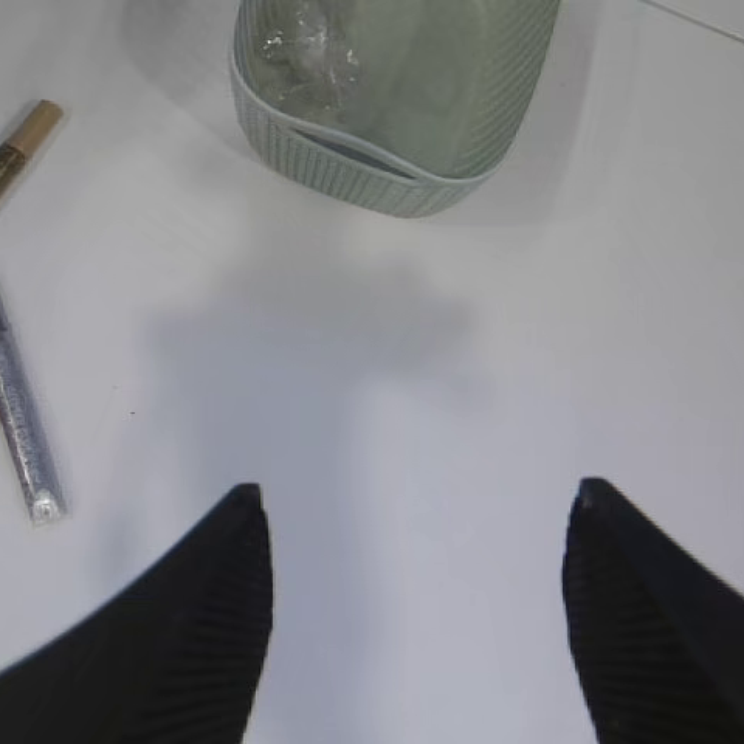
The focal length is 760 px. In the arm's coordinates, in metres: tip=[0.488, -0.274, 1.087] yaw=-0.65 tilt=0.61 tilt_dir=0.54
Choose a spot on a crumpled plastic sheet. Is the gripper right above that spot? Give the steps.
Crumpled plastic sheet: at (304, 47)
Where the gripper would land: (261, 464)
Gap right in the picture ≈ 0.018 m
Gap up in the picture ≈ 0.230 m
Picture right, in the arm's axes = (cos(yaw), sin(yaw)) = (cos(-0.65), sin(-0.65)) = (0.796, -0.605)
Picture up, in the arm's axes = (-sin(yaw), cos(yaw)) = (0.605, 0.796)
Move = gap right × picture right + gap up × picture up = 0.018 × (0.796, -0.605) + 0.230 × (0.605, 0.796) = (0.153, 0.172) m
Target = tip + move = (0.488, -0.274) + (0.153, 0.172) = (0.641, -0.102) m
Length of the move = √(0.153² + 0.172²) = 0.230 m
Lined up (within 0.02 m)? 0.230 ≥ 0.02, so no
